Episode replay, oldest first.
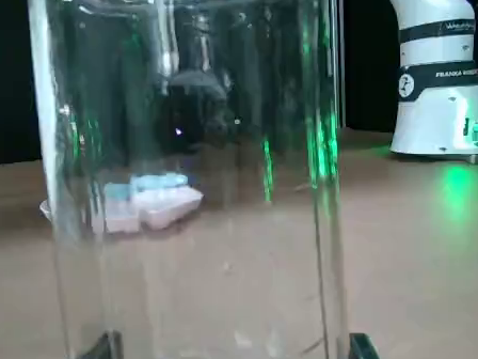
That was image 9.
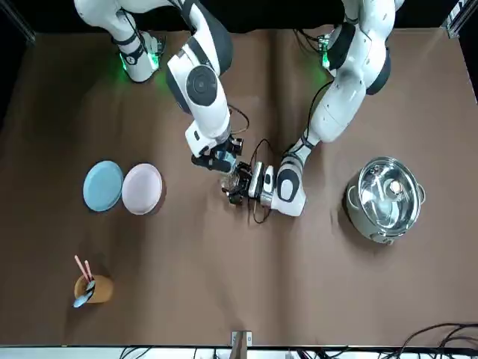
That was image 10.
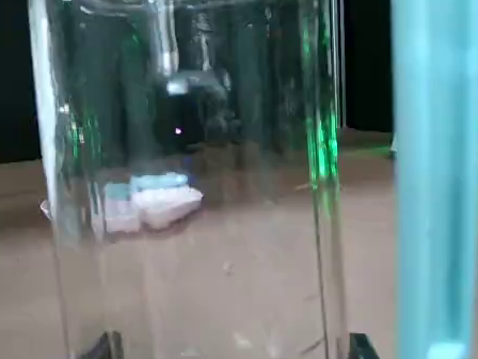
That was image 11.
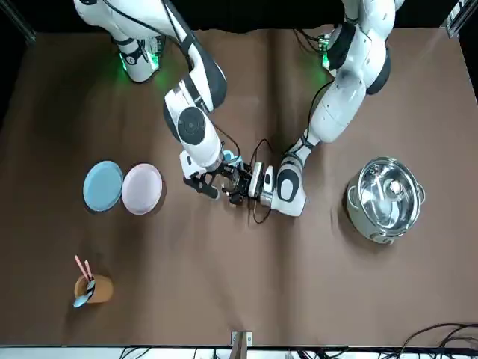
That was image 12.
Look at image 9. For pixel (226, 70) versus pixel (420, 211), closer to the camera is pixel (226, 70).
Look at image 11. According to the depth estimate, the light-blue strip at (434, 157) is 88 mm from the camera.
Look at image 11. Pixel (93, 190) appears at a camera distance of 85 mm.
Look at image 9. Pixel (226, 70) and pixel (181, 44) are 12 mm apart.
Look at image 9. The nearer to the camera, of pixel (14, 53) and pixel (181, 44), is pixel (181, 44).
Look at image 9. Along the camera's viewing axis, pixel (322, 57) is 107 mm out.
